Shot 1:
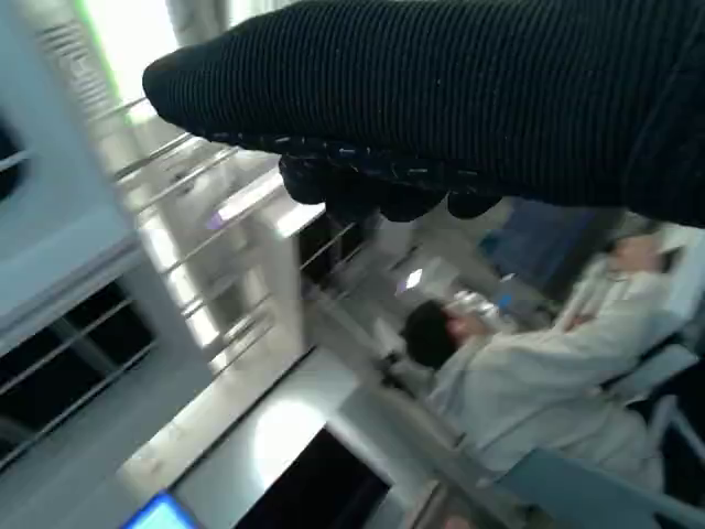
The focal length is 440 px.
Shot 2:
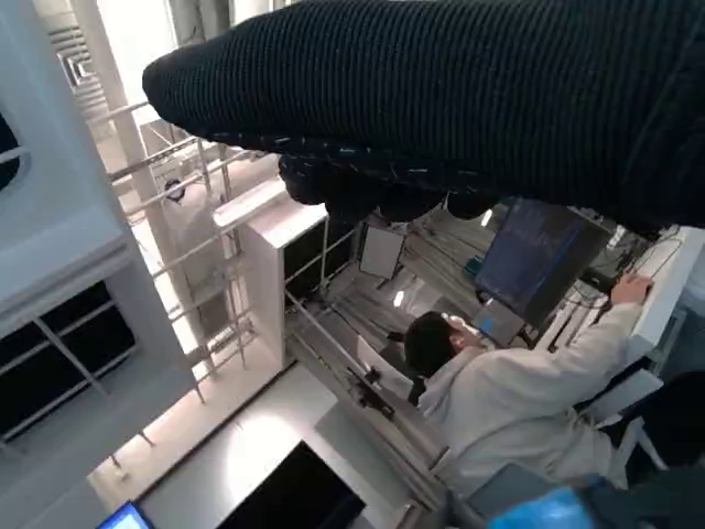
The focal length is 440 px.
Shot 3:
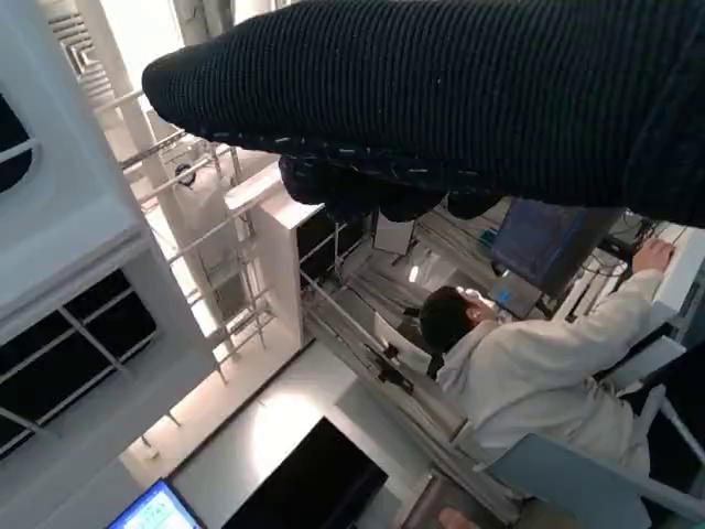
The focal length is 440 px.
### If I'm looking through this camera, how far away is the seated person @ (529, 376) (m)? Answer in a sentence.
The camera sees the seated person @ (529, 376) at a depth of 1.03m.

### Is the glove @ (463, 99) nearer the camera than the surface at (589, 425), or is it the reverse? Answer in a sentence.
Looking at the glove @ (463, 99) and the surface at (589, 425), what sits nearer the lens is the glove @ (463, 99).

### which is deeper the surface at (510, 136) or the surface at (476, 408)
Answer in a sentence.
From the camera's viewpoint, the farther of the surface at (510, 136) and the surface at (476, 408) is the surface at (476, 408).

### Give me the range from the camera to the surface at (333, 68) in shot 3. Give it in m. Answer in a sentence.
Measured from the camera, the surface at (333, 68) in shot 3 is 0.07m away.

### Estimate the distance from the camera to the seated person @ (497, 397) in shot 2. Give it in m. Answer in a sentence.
Looking through the camera, the seated person @ (497, 397) in shot 2 is about 1.08m away.

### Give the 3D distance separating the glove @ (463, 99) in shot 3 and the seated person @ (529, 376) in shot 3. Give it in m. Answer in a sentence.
The straight-line distance between the glove @ (463, 99) in shot 3 and the seated person @ (529, 376) in shot 3 is 1.09m.

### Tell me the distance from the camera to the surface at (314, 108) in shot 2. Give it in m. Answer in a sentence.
From the lens, the surface at (314, 108) in shot 2 is about 0.07m away.

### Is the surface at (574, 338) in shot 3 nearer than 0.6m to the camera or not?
Nope

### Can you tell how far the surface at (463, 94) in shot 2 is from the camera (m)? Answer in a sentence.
The surface at (463, 94) in shot 2 is at a depth of 0.06m.

